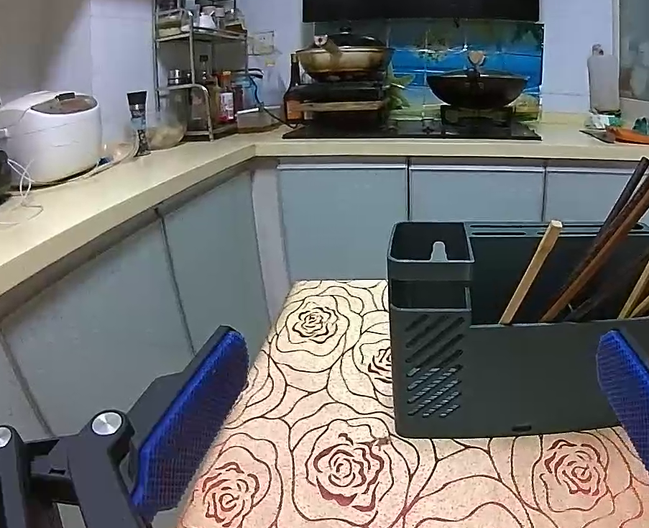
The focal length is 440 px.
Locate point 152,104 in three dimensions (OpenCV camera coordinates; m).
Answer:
(-0.583, -0.489, 1.305)

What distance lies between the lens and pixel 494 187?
3.554 feet

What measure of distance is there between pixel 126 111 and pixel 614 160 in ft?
4.58

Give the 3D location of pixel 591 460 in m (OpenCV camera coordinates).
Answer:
(0.198, 0.164, 0.279)

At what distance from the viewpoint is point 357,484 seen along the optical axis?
1.009ft

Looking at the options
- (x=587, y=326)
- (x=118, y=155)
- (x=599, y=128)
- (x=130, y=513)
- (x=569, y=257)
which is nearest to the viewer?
(x=130, y=513)

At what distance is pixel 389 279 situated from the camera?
0.29m

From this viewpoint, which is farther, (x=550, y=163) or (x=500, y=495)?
(x=550, y=163)

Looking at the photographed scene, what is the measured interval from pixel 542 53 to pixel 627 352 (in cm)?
166.5

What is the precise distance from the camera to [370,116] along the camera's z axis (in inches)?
52.38

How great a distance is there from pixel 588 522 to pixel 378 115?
4.199ft

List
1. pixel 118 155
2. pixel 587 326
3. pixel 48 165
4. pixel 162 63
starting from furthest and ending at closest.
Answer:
pixel 162 63
pixel 118 155
pixel 48 165
pixel 587 326

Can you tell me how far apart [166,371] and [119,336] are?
17.0 cm

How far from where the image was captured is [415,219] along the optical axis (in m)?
1.18

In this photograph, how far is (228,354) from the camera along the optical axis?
4.28 inches

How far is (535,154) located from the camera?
3.344 feet

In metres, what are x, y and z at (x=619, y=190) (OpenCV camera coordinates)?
(0.788, -0.183, 0.989)

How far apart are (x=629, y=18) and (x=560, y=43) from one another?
0.29 m

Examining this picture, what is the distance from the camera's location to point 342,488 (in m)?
0.31

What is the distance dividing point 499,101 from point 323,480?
48.15 inches

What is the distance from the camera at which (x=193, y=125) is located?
52.81 inches

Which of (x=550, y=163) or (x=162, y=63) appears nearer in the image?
(x=550, y=163)

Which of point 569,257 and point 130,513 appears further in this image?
point 569,257
